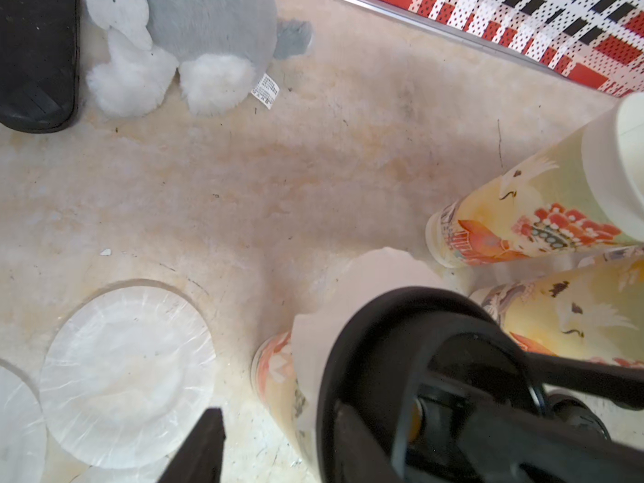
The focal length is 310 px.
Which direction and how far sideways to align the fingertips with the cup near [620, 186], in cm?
right 19.2 cm
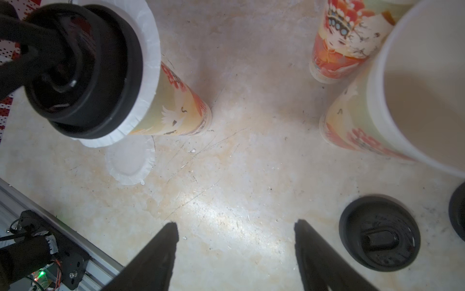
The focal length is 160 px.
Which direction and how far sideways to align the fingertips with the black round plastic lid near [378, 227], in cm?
right 18.5 cm
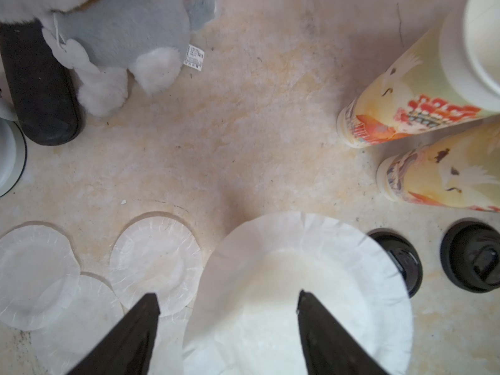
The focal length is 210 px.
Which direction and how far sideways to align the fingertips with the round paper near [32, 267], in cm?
left 24.9 cm
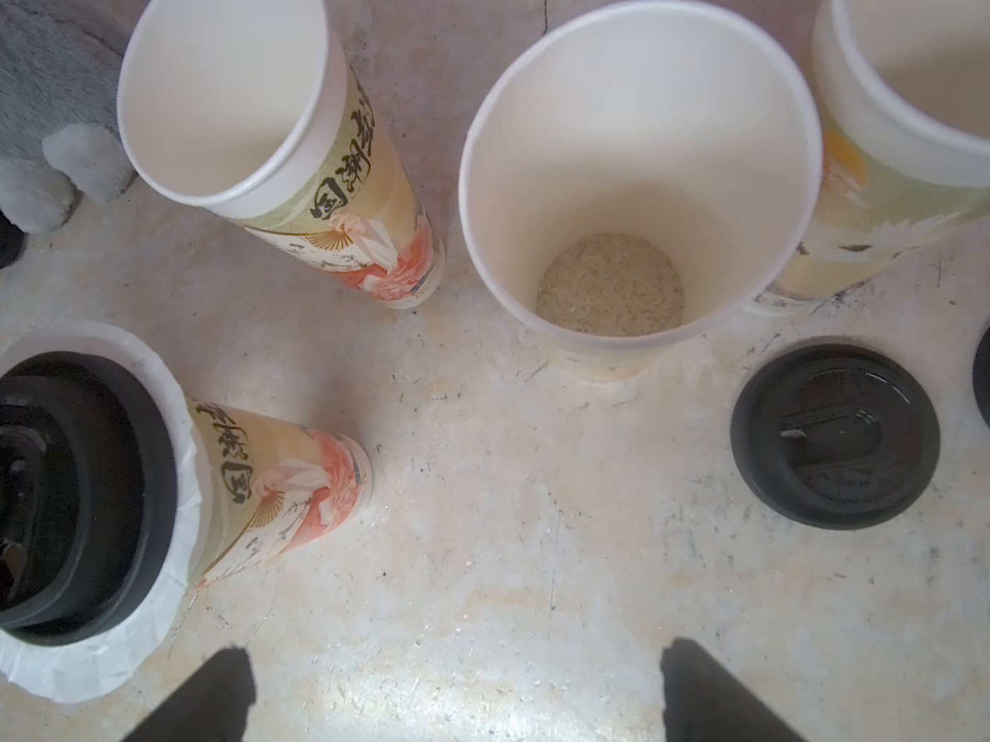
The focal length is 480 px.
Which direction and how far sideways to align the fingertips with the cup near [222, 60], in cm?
left 9.6 cm
